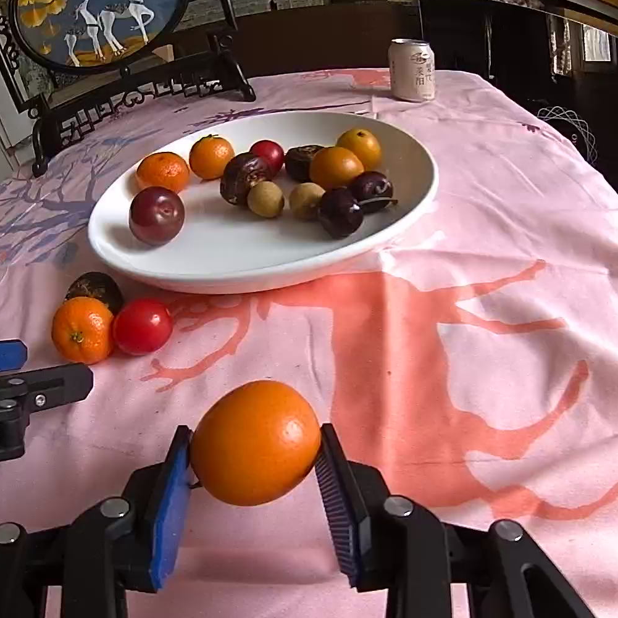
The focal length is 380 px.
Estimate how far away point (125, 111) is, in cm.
61.9
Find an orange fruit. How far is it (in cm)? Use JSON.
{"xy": [255, 441], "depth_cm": 10.1}
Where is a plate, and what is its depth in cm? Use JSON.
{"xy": [233, 246], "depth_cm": 24.1}
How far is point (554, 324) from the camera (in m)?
0.154
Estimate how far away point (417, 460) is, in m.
0.136
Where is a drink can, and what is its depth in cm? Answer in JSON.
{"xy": [413, 70], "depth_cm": 38.1}
